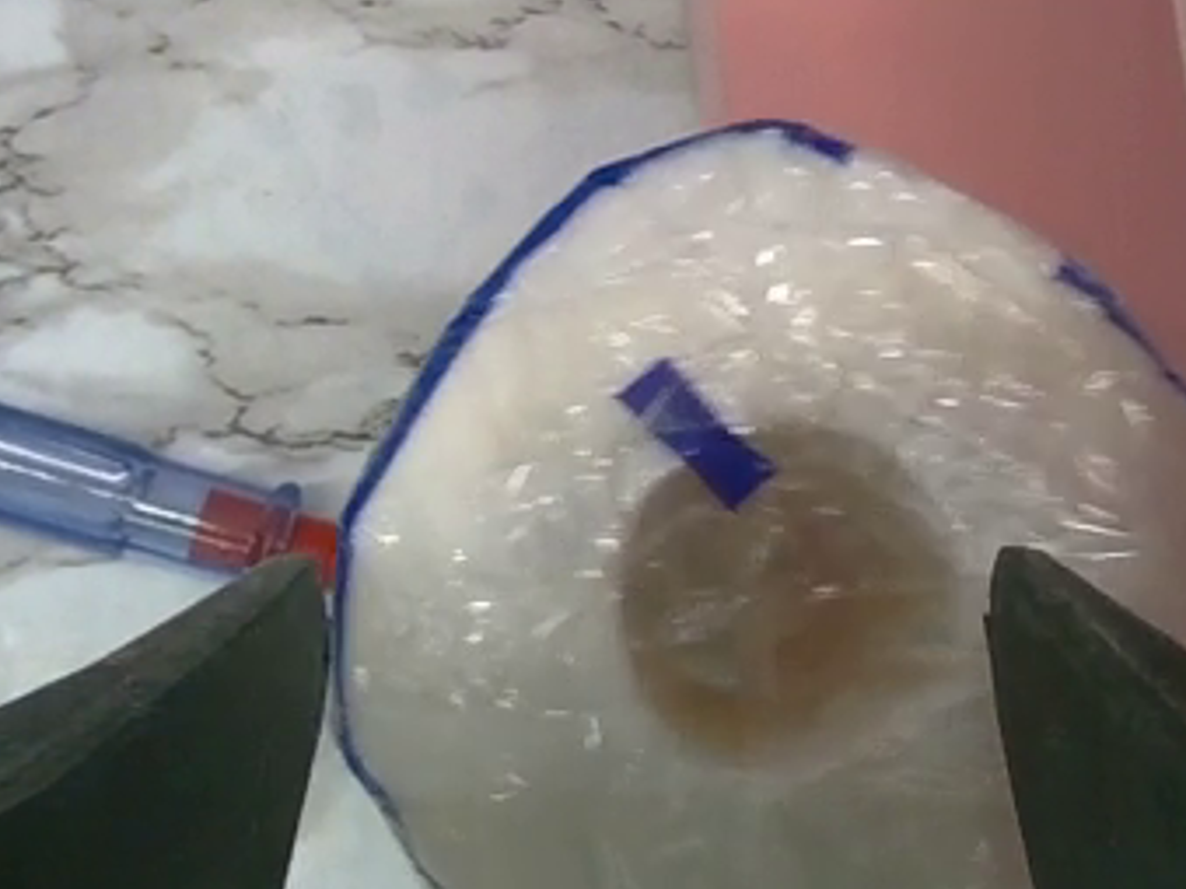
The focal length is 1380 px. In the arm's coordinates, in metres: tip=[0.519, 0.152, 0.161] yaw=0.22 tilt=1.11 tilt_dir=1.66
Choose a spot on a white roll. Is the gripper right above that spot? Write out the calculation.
White roll: pixel (704, 477)
Spot straight below the gripper: (647, 590)
Gap right in the picture ≈ 0.006 m
Gap up in the picture ≈ 0.012 m
Picture right, in the arm's axes = (cos(yaw), sin(yaw)) = (cos(0.22), sin(0.22)) = (0.976, 0.218)
Picture up, in the arm's axes = (-sin(yaw), cos(yaw)) = (-0.218, 0.976)
Move = gap right * picture right + gap up * picture up = 0.006 * (0.976, 0.218) + 0.012 * (-0.218, 0.976) = (0.003, 0.013) m
Target = tip + move = (0.519, 0.152) + (0.003, 0.013) = (0.522, 0.165) m
Distance to move = sqrt(0.003^2 + 0.013^2) = 0.013 m
Lined up (within 0.02 m)? 0.013 < 0.02, so yes
